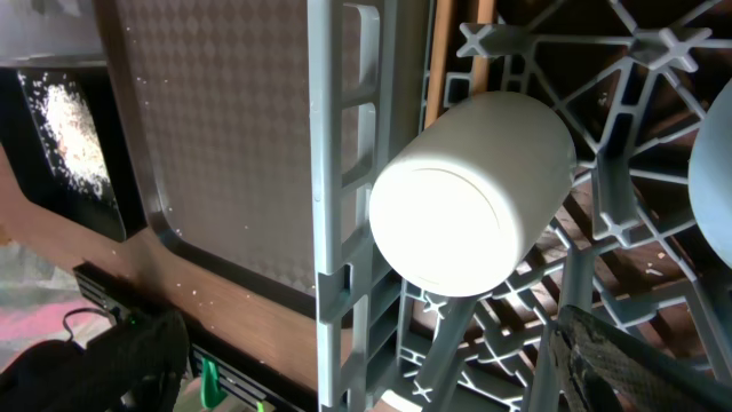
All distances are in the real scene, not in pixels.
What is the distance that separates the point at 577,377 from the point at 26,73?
656 millimetres

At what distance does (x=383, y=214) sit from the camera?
0.446 feet

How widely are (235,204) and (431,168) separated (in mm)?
271

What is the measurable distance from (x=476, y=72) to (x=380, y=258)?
0.117 m

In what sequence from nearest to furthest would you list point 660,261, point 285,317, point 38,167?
point 660,261 < point 285,317 < point 38,167

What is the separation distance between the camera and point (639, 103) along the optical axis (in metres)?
0.161

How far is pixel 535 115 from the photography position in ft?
0.512

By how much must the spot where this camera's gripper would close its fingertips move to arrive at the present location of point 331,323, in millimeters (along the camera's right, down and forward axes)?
(-16, 27, 97)

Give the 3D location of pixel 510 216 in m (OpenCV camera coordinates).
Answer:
(0.046, 0.004, 0.114)

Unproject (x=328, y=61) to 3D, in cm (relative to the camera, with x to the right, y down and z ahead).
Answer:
(-1.3, -5.4, 13.9)

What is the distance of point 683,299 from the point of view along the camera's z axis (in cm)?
17.6

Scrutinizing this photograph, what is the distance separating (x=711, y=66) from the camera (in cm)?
14.6

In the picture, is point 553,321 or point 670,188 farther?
point 553,321

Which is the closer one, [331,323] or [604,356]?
[604,356]

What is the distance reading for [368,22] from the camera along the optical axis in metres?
0.157

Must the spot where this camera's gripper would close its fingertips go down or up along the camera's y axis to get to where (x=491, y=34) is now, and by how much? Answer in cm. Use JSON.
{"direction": "up", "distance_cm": 8.9}

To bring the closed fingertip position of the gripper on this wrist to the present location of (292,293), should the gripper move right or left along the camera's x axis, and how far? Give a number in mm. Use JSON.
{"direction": "left", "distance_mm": 66}

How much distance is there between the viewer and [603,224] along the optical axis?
0.115 m

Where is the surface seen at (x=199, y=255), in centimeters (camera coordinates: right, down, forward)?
(-18.1, 5.7, 41.1)

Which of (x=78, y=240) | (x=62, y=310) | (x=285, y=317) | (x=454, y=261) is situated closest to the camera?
(x=454, y=261)

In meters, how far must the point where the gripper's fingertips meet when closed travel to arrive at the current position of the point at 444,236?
0.049

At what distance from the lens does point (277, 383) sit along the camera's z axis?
0.423 meters

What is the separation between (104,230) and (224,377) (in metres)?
0.232

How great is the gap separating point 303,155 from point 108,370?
0.230m

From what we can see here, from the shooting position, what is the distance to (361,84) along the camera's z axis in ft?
0.539

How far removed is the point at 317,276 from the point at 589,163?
142 mm

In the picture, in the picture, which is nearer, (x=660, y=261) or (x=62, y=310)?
(x=660, y=261)
